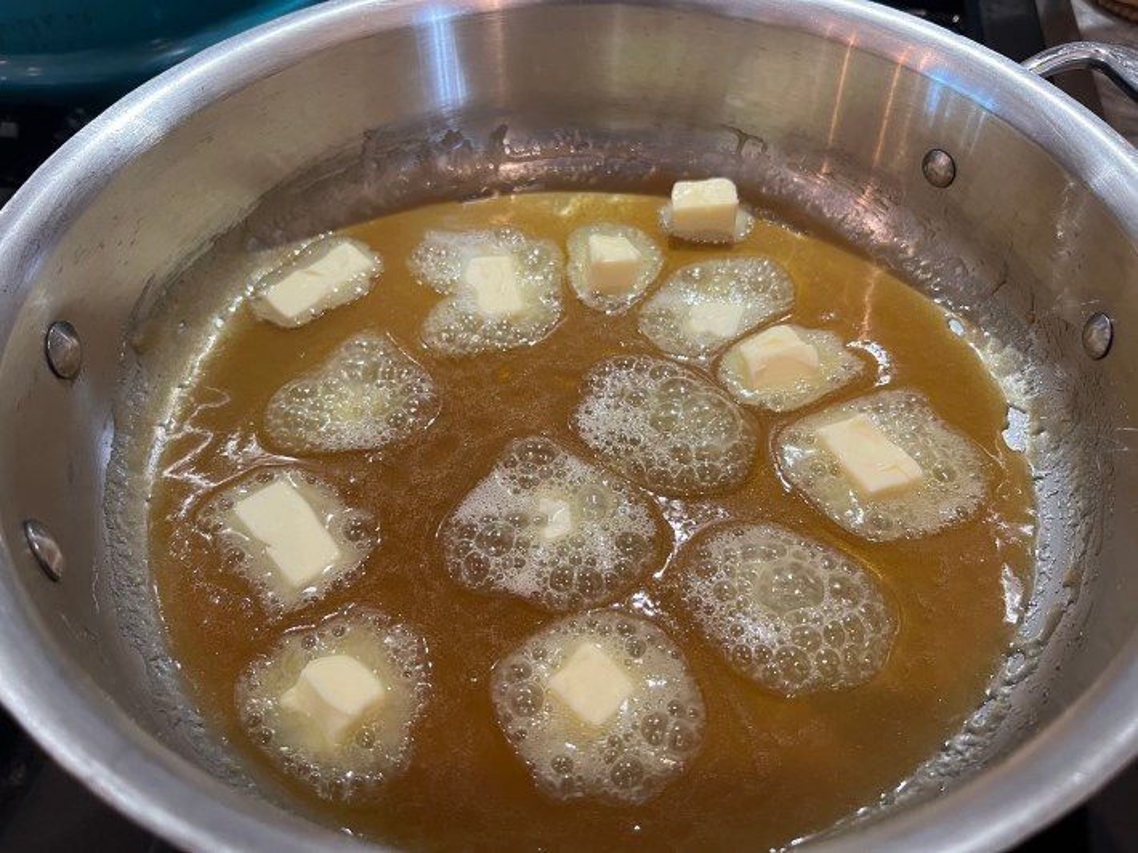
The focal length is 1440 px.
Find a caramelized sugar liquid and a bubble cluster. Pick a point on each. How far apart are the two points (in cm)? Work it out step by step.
Caramelized sugar liquid: pixel (465, 629), depth ≈ 42.6 cm
Bubble cluster: pixel (552, 529), depth ≈ 44.2 cm
Difference in the image plane ≈ 3.8 cm
Depth difference = 44.2 - 42.6 = 1.6 cm
Distance = √(difference in the image plane² + depth difference²) = √(3.8² + 1.6²) = 4.1 cm
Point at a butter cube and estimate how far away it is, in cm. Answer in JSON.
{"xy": [318, 284], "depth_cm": 50.6}
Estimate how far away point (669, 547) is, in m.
0.441
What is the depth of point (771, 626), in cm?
42.3
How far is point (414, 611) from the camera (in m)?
0.429
